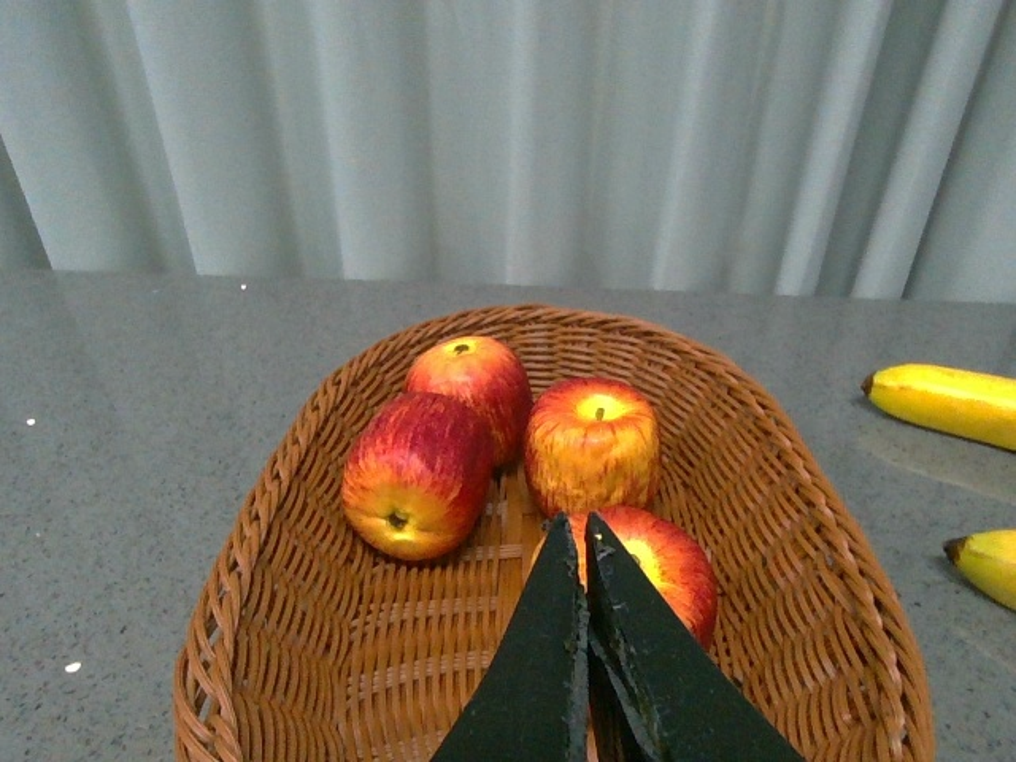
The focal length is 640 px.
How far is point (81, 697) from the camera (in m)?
0.252
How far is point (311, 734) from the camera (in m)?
0.213
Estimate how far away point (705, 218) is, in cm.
58.4
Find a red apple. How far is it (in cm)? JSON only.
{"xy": [591, 432], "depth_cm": 28.3}
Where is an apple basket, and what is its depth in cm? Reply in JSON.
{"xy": [329, 650], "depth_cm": 24.9}
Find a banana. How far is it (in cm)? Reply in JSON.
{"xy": [964, 404], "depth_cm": 39.7}
